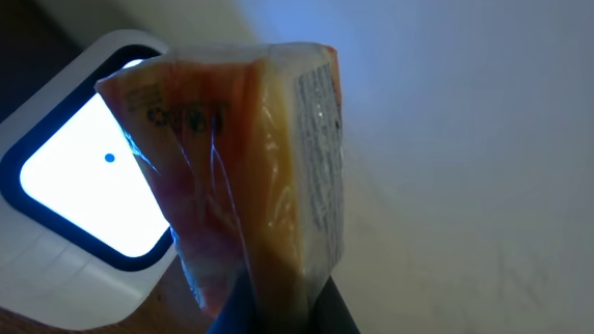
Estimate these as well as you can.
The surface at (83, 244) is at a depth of 132 millimetres.
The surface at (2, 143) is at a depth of 113 millimetres.
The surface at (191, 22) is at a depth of 188 millimetres.
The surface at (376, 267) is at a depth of 320 millimetres.
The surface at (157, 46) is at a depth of 152 millimetres.
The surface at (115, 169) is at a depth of 145 millimetres.
